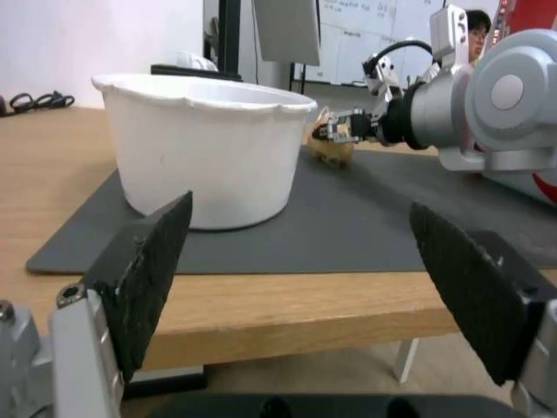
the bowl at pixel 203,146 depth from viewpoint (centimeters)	24.0
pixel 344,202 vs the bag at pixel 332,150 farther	bag at pixel 332,150
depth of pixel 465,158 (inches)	13.3
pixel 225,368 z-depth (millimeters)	1135
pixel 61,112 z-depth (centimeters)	63.6
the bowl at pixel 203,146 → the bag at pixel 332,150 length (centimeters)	30.3
